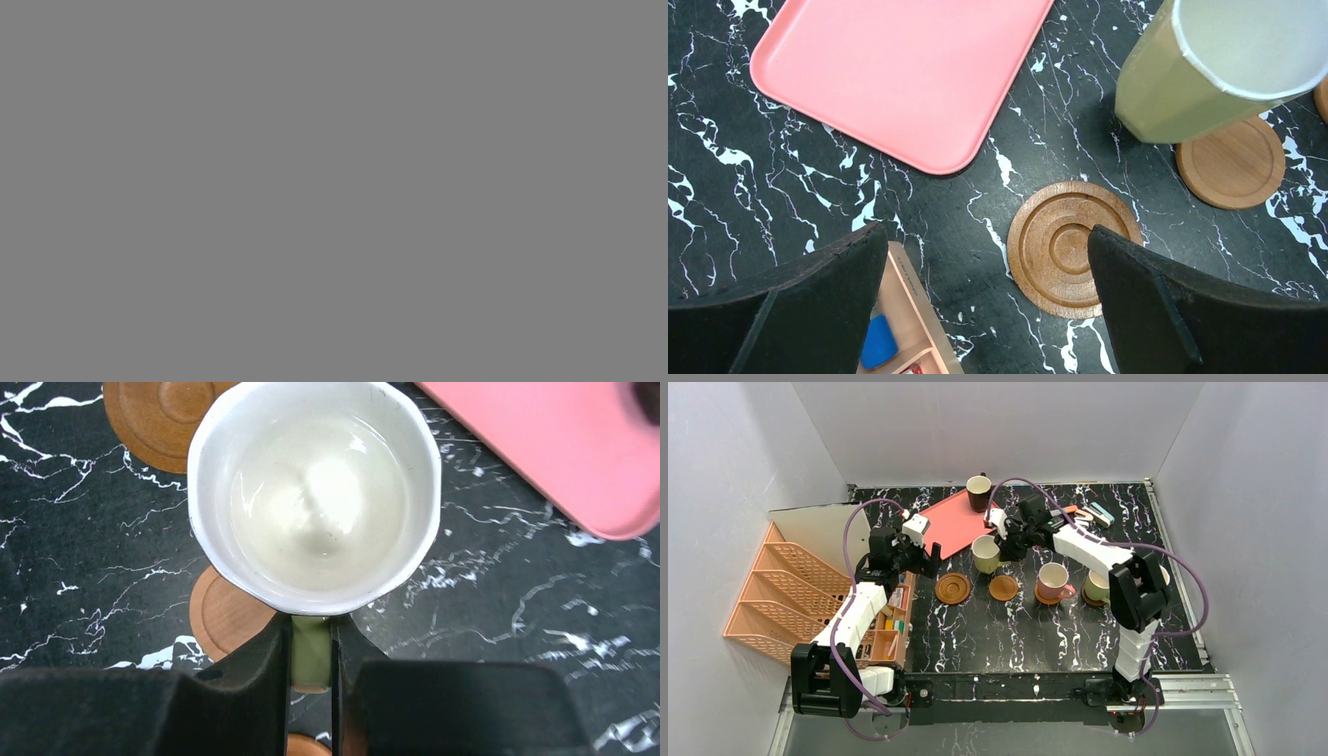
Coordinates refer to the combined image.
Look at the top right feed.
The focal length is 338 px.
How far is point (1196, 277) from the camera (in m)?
0.087
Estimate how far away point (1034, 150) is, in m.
0.292
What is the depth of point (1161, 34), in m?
0.174
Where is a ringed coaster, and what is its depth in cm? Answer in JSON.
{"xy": [1073, 248], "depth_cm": 27.4}
